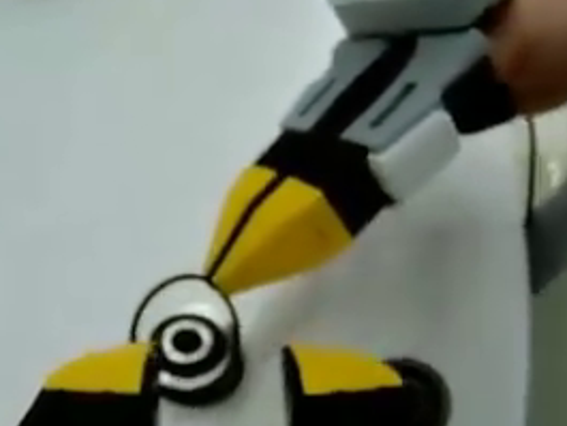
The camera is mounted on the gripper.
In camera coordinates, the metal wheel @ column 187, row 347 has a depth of 17.5 centimetres.
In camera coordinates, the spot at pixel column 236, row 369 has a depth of 18.1 centimetres.
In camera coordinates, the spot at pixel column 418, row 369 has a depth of 17.5 centimetres.
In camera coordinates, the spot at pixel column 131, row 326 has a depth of 19.0 centimetres.
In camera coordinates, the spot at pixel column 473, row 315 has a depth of 21.8 centimetres.
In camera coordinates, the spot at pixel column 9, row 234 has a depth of 22.4 centimetres.
